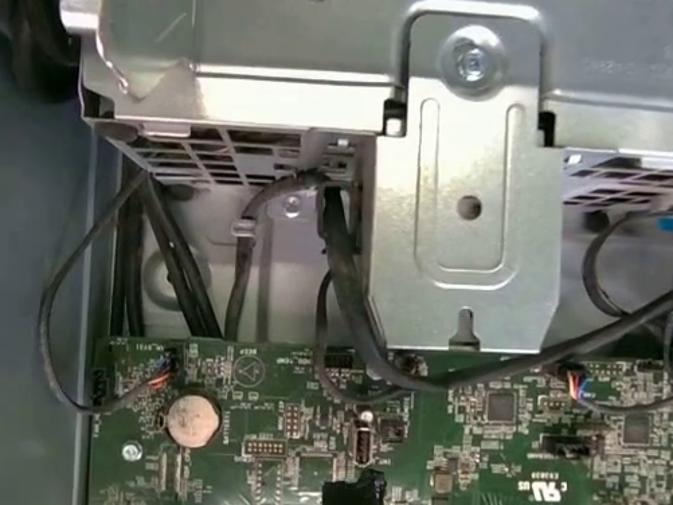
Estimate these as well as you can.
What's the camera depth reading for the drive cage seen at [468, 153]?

13.5 cm

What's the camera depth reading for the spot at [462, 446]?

21.3 cm

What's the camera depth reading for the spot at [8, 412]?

14.4 cm

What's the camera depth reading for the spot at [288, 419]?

20.7 cm

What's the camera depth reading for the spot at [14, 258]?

14.5 cm

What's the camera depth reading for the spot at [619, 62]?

14.1 cm

